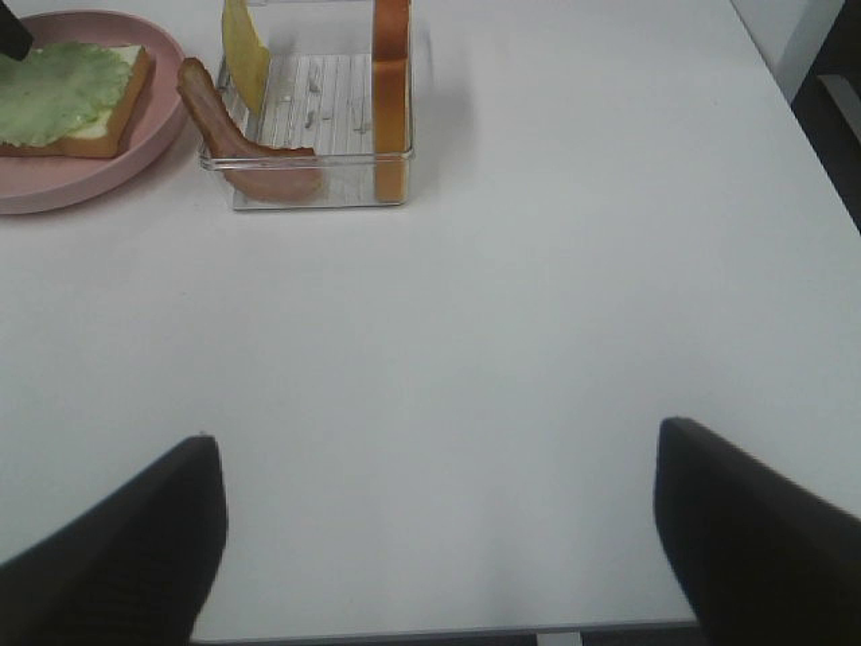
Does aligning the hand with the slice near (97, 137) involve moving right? no
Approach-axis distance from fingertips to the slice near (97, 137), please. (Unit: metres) around 0.372 m
